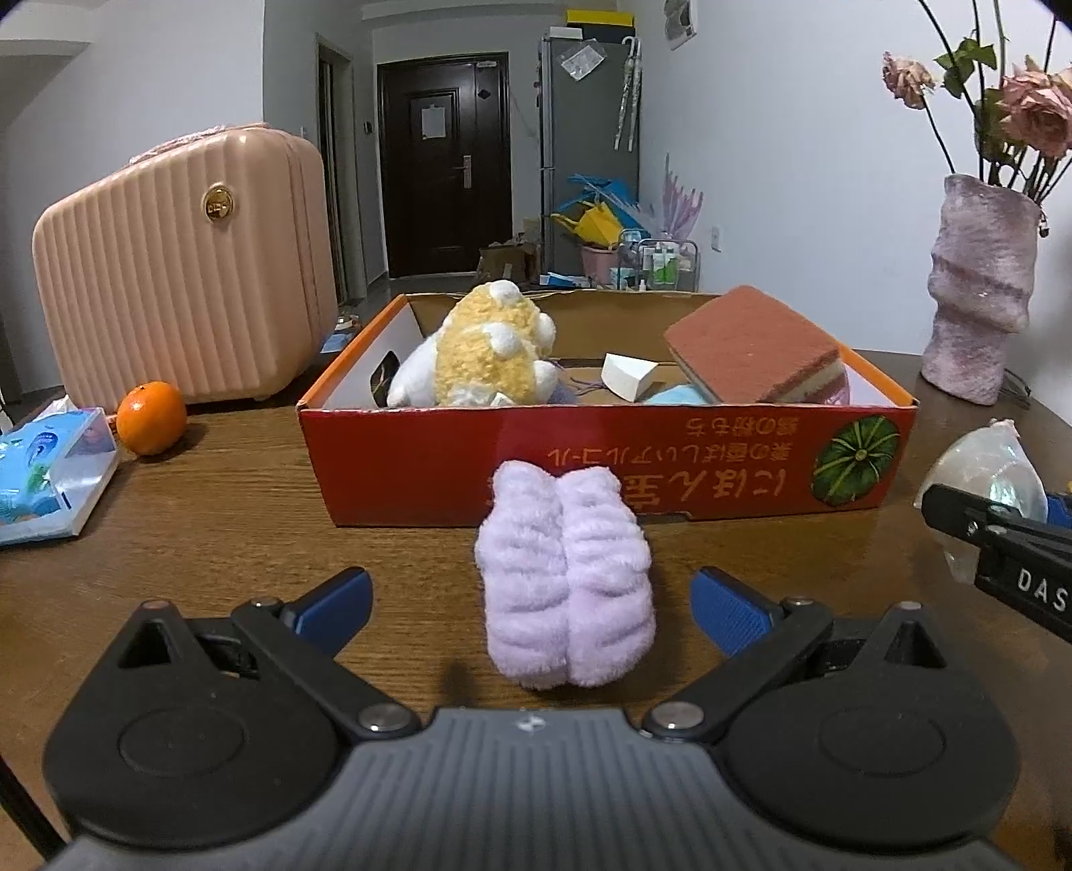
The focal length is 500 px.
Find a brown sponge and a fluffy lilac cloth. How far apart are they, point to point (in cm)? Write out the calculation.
Brown sponge: pixel (746, 349), depth ≈ 25.9 cm
Fluffy lilac cloth: pixel (563, 557), depth ≈ 16.6 cm
Difference across the image ≈ 14.2 cm
Depth difference = 25.9 - 16.6 = 9.3 cm
Distance = sqrt(difference across the image^2 + depth difference^2) = sqrt(14.2^2 + 9.3^2) = 17.0 cm
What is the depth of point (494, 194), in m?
4.224
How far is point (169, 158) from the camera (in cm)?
27.0
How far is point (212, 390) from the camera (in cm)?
37.5
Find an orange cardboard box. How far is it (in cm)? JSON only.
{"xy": [388, 467], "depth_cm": 23.6}
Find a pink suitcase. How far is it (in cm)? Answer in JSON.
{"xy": [187, 270], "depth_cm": 31.9}
